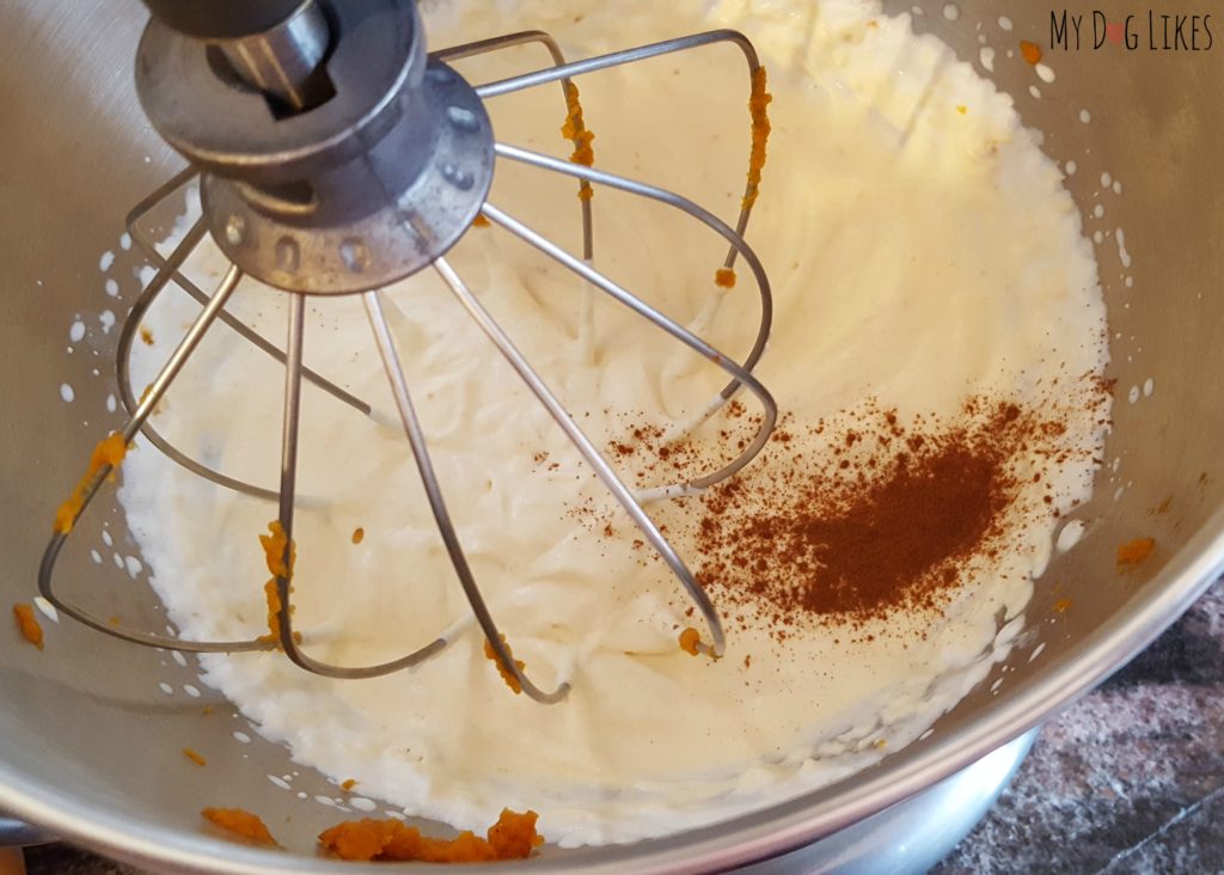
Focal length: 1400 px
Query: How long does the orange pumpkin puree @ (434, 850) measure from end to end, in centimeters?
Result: 3.9 cm
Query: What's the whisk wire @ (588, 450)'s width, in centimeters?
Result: 0.2 cm
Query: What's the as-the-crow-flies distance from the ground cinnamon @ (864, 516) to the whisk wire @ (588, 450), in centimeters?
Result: 8.4 cm
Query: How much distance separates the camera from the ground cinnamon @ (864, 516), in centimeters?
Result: 29.2 cm
